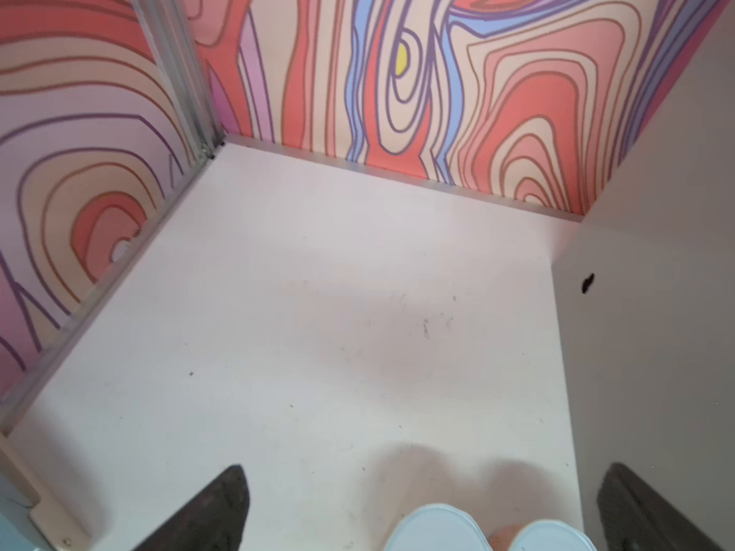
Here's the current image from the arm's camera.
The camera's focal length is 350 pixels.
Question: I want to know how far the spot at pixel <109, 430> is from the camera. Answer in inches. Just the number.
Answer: 12.5

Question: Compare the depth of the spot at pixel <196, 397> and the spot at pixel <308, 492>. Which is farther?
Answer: spot at pixel <196, 397>

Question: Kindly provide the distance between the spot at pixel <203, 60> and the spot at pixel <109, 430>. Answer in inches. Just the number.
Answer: 16.3

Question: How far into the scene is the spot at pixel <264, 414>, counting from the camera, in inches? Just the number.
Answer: 12.6

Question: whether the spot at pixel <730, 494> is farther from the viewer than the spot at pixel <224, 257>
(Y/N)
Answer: N.

